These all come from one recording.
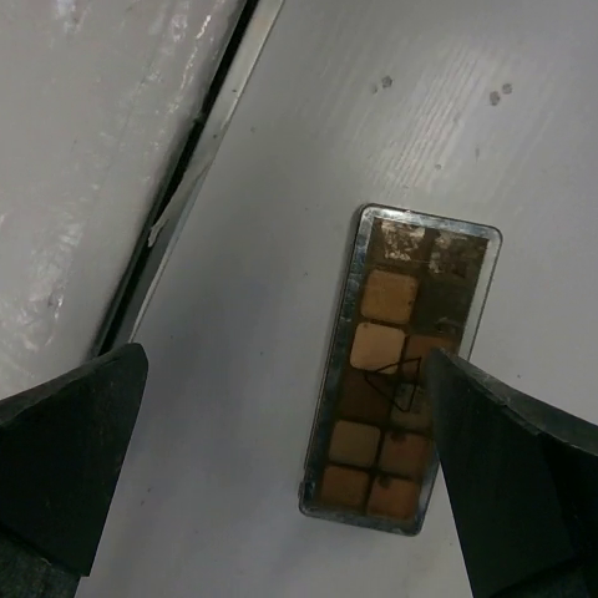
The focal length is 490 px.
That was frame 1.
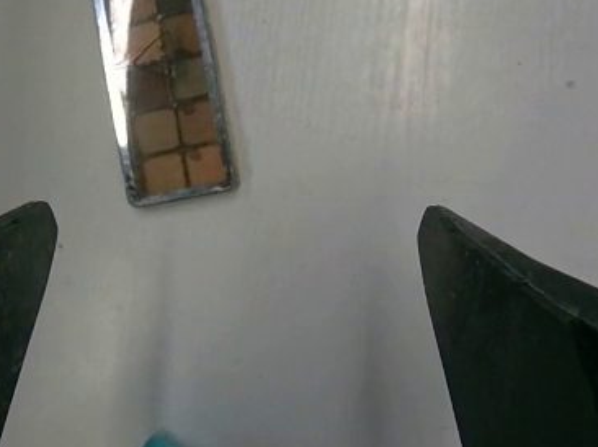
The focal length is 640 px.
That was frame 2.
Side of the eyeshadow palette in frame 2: left.
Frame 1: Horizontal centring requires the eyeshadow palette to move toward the left.
